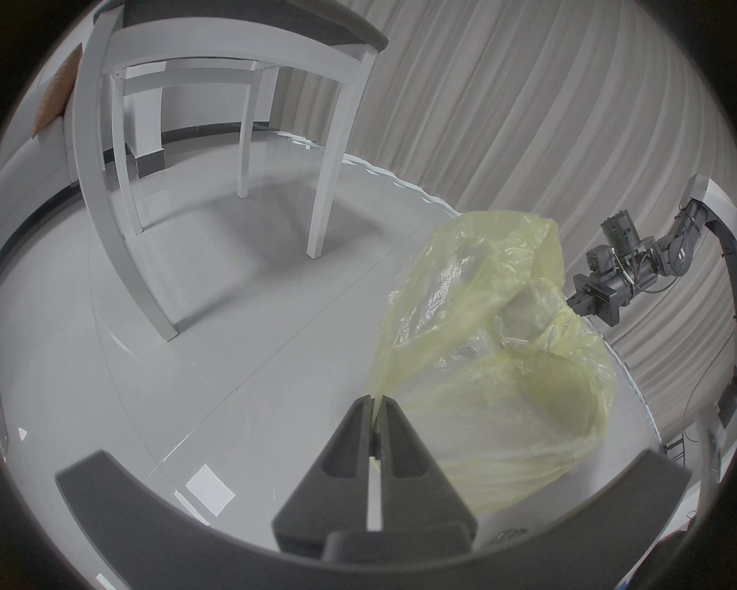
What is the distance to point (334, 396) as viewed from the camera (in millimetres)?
276

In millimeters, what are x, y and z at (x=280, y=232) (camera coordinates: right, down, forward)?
(-230, -165, 480)

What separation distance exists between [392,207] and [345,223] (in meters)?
0.327

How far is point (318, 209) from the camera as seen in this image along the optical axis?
369mm

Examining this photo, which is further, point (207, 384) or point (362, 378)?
point (362, 378)

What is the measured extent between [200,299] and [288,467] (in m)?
0.306

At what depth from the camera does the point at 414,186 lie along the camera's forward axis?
1.218 meters

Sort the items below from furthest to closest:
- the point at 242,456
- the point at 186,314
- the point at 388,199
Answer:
the point at 388,199, the point at 186,314, the point at 242,456

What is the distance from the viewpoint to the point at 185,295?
11.10 inches

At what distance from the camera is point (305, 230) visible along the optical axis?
52.0cm

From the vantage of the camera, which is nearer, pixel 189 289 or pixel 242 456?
pixel 242 456

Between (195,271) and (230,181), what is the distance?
49.1cm

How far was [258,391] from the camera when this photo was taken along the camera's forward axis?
241 millimetres

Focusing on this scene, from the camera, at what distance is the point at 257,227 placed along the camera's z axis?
0.465 m

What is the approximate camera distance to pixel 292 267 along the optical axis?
0.415 m

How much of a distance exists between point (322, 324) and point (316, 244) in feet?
0.595

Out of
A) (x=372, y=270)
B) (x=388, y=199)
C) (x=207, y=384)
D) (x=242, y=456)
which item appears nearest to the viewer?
(x=242, y=456)

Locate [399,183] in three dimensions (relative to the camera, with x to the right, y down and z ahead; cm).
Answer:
(19.3, -73.3, 120.0)

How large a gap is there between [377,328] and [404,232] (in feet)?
1.431

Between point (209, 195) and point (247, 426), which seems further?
point (209, 195)

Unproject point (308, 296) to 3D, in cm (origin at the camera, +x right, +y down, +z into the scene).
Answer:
(-11.9, 0.2, 37.8)

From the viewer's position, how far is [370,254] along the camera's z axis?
53.8 cm

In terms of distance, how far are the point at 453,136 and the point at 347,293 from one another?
3.872 ft
